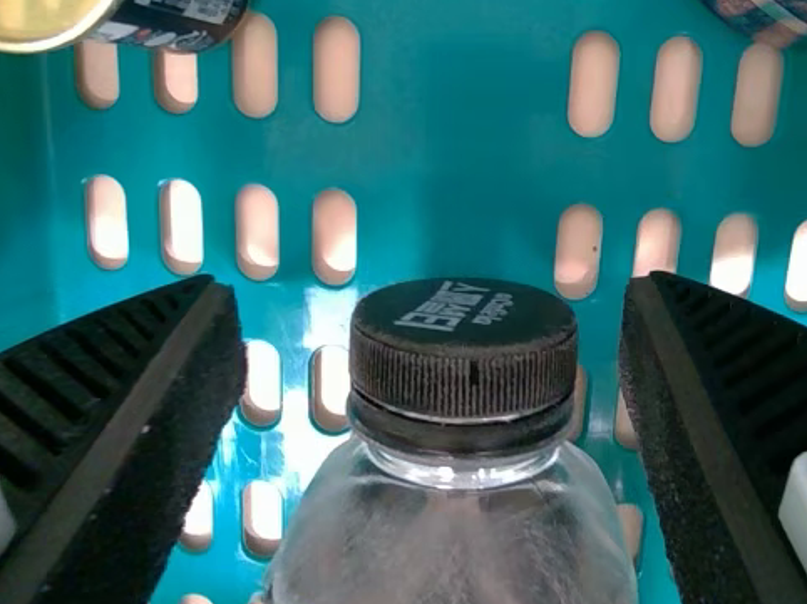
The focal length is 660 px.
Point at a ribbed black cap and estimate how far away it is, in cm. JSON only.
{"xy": [462, 362], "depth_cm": 9.5}
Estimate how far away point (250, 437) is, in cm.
16.1
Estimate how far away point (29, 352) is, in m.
0.09
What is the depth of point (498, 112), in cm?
14.3
